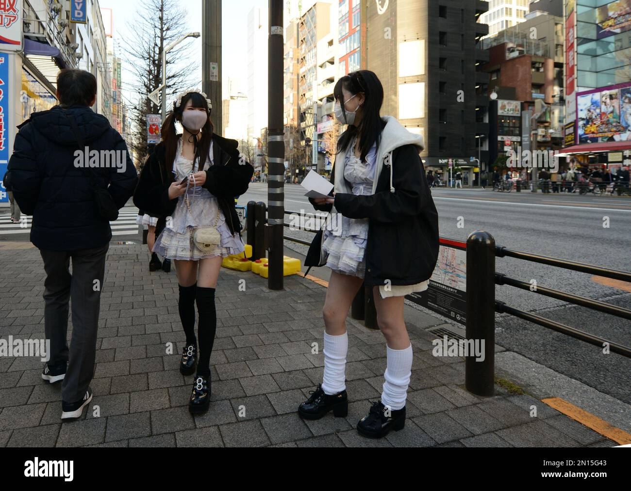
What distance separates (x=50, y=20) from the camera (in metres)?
22.9

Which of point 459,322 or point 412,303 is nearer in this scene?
point 459,322

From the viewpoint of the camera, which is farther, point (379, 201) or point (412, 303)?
point (412, 303)

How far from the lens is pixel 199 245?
317 cm

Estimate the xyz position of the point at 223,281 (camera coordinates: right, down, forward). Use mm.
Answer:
(-1282, 500, 6930)

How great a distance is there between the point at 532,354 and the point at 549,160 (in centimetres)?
5424

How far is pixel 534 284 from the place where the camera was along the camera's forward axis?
10.3 ft

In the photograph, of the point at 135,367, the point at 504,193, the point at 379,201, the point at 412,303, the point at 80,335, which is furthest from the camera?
the point at 504,193

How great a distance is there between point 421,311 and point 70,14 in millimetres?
33481

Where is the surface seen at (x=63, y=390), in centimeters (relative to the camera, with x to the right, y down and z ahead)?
(-150, 86, 295)

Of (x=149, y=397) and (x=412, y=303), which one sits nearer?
(x=149, y=397)

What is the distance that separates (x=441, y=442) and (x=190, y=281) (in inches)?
75.6

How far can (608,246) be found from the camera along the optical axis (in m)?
9.62

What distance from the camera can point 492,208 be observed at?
19.3 meters

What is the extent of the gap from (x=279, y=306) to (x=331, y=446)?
302 centimetres

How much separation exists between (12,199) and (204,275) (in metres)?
13.3

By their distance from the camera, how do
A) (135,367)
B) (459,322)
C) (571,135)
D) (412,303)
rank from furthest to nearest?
(571,135) → (412,303) → (459,322) → (135,367)

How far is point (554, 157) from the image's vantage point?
6328 centimetres

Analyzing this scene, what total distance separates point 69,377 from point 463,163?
71612mm

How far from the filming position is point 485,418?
9.69ft

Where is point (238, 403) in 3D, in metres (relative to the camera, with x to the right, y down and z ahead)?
(-0.48, 1.00, 3.12)

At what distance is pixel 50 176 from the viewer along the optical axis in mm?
2811

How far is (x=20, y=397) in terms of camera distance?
125 inches
